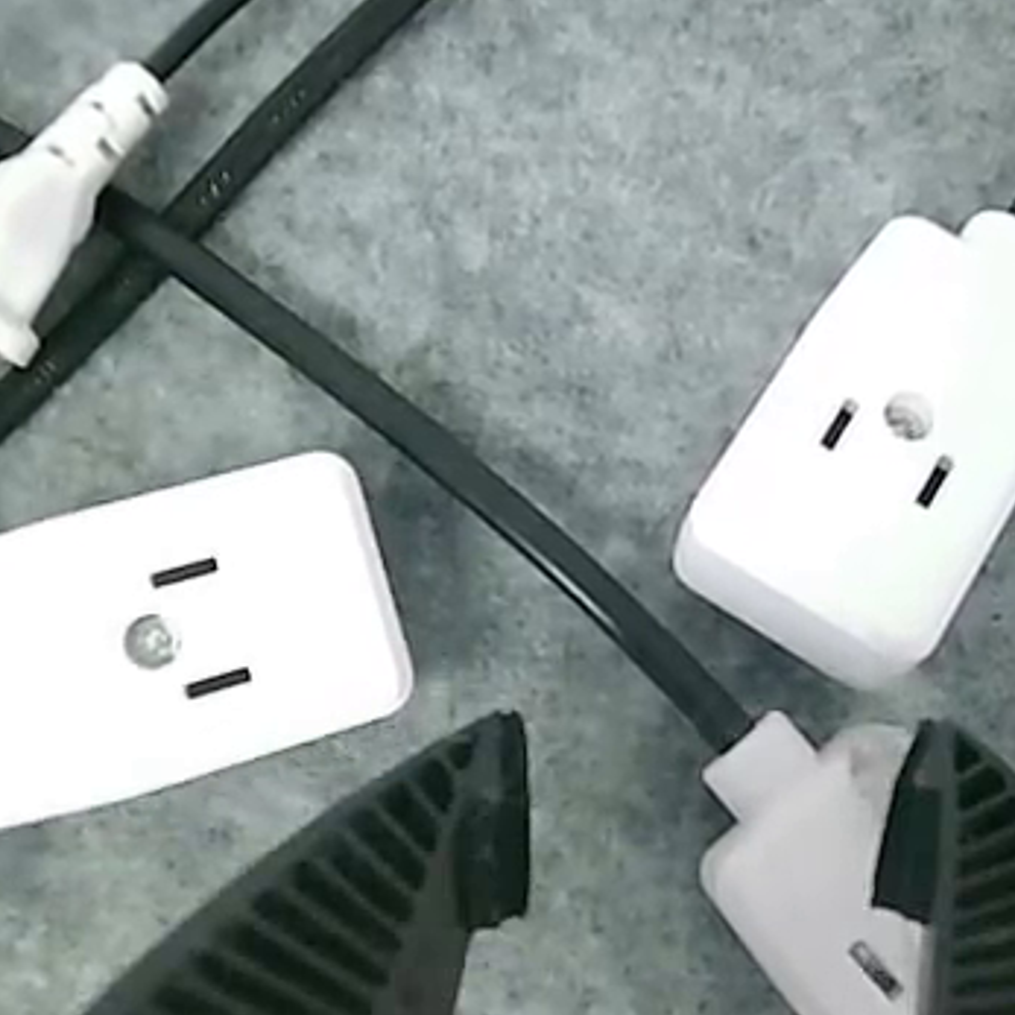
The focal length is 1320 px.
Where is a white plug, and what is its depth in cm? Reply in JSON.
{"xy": [849, 516], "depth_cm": 14.3}
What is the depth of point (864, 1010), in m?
0.141
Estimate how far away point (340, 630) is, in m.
0.140
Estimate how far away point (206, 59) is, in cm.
17.3
